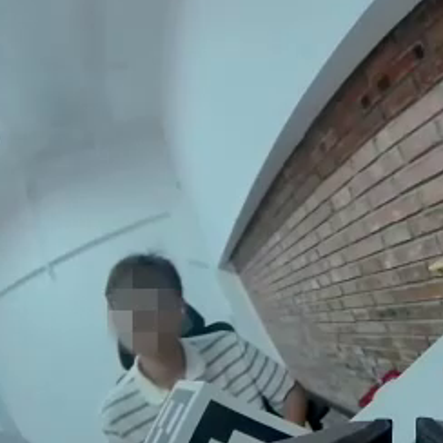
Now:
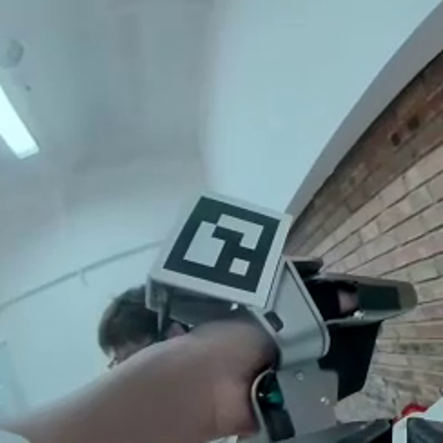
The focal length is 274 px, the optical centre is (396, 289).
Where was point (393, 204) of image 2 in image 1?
[364, 168]
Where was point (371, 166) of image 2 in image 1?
[341, 131]
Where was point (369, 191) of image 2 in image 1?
[339, 157]
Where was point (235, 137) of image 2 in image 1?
[199, 111]
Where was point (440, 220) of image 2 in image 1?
[412, 181]
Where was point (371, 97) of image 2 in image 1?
[339, 57]
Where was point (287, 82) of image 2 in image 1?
[253, 48]
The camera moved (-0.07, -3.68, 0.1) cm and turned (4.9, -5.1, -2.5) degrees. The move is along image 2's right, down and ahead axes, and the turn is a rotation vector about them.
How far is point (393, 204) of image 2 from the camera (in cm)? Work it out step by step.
Match in image 1: (364, 168)
Lens distortion: too large to triangulate
Estimated depth ≈ 75.7 cm
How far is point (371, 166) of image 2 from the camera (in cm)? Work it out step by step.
Match in image 1: (341, 131)
Lens distortion: too large to triangulate
Estimated depth ≈ 76.8 cm
